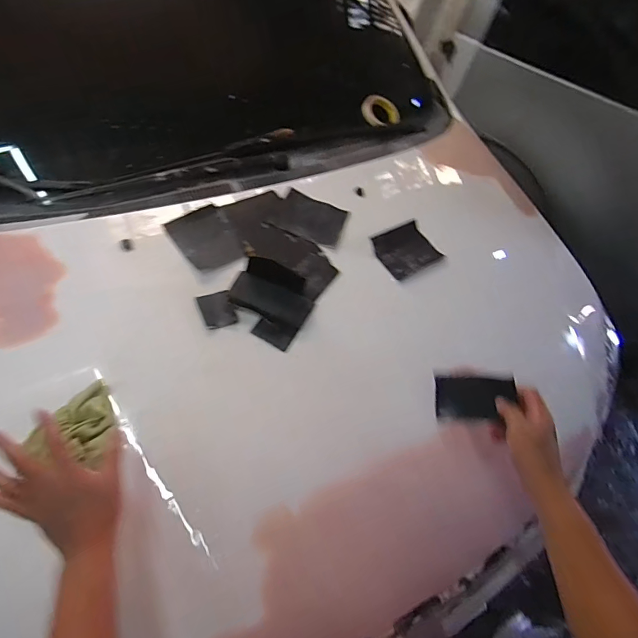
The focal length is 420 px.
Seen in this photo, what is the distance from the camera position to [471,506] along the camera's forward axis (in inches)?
26.14

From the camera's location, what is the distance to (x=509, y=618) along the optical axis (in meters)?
1.05

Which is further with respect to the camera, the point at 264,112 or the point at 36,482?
the point at 264,112

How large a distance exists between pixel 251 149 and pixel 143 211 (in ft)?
1.06

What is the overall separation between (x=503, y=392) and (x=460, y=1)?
85.46 inches

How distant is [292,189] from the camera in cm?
90.6

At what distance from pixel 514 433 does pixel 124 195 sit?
0.88 metres

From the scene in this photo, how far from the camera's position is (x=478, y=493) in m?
0.68

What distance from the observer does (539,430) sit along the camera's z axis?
53.0 centimetres

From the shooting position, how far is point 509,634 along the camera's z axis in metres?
1.01

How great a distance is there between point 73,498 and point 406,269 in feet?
2.19

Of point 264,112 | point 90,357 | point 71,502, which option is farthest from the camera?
point 264,112

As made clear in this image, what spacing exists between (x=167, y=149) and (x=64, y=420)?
63.7 centimetres

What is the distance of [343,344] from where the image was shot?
0.72 metres

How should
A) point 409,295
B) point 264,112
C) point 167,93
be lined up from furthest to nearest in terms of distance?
point 264,112
point 167,93
point 409,295

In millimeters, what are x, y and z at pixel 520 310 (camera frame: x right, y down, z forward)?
(550, -24, 1137)

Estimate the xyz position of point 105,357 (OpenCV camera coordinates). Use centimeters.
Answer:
(-33.7, 6.1, 65.7)

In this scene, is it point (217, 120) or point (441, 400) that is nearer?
point (441, 400)

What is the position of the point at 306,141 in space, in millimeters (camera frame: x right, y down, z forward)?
(-29, -434, 1019)

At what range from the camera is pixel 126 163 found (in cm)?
91.8

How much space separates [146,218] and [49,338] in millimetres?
279

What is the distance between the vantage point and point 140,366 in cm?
65.6
